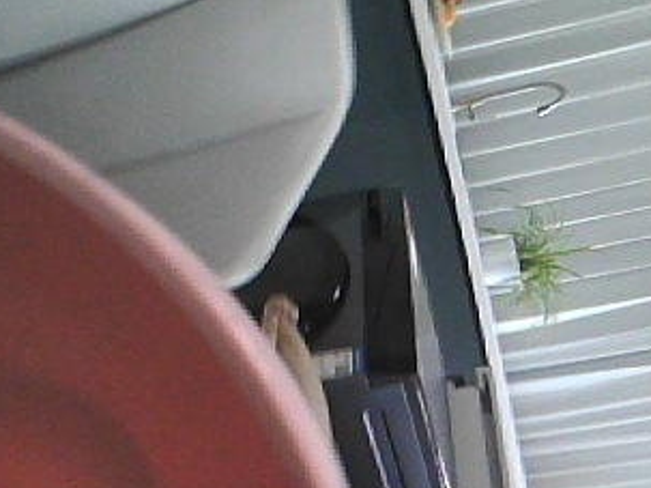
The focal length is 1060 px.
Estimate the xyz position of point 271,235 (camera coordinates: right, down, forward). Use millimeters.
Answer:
(-52, -8, 1035)

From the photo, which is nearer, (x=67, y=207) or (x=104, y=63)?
(x=67, y=207)

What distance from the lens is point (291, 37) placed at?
104.2 cm

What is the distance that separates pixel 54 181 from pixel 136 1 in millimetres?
918

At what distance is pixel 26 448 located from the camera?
158 mm

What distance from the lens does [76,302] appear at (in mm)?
141

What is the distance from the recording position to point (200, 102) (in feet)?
3.386

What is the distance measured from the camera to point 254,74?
1.038 meters

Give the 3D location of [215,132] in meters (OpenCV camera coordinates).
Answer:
(-0.106, -0.108, 1.041)

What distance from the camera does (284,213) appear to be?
104.2cm

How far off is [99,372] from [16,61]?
907 millimetres

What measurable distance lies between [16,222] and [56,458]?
42 millimetres

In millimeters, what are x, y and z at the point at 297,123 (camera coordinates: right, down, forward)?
(-27, -118, 1058)

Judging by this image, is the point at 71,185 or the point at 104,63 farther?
the point at 104,63

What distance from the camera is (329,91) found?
1.071 meters

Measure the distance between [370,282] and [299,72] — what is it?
97.0 cm

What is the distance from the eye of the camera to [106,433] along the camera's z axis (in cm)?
15.3

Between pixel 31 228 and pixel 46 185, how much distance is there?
0.018 meters

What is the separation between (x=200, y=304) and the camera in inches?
4.08

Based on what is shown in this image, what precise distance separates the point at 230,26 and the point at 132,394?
90.9 cm
